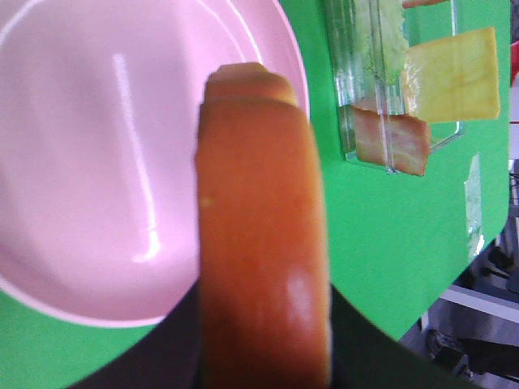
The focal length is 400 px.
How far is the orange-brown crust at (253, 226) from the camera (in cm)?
6.3
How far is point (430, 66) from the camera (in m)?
0.389
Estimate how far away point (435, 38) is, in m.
0.390
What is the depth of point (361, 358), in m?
0.067
